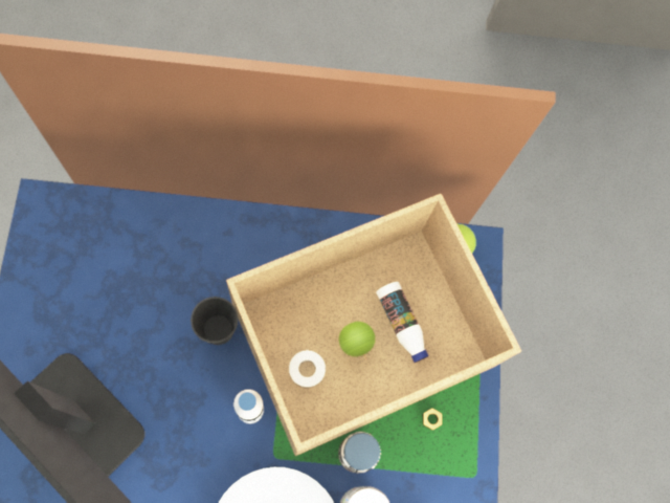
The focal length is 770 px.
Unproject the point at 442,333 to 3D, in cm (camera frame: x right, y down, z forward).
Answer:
(20.0, 15.3, 144.6)

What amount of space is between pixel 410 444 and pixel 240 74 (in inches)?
28.11

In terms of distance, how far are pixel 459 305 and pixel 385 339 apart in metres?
0.15

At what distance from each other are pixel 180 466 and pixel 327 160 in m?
0.68

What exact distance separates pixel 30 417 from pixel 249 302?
478 millimetres

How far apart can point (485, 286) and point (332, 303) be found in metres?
0.30

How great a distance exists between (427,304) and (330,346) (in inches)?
7.93

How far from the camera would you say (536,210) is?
2.52 meters

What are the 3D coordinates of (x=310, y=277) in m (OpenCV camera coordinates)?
(-0.047, 0.049, 1.460)

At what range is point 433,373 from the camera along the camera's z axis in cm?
142.3

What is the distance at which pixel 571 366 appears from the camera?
93.34 inches

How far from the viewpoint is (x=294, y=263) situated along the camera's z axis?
132.5 centimetres

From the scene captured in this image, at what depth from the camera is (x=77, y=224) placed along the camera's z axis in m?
1.46

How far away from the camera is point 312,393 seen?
139.6cm

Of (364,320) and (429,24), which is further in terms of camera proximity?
(429,24)

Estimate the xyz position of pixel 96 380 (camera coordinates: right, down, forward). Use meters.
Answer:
(-0.426, 0.231, 1.369)

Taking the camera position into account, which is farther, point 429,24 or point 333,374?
point 429,24

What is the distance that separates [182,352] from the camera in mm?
1404

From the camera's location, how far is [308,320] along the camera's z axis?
1.44 meters

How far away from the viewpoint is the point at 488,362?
4.154 feet
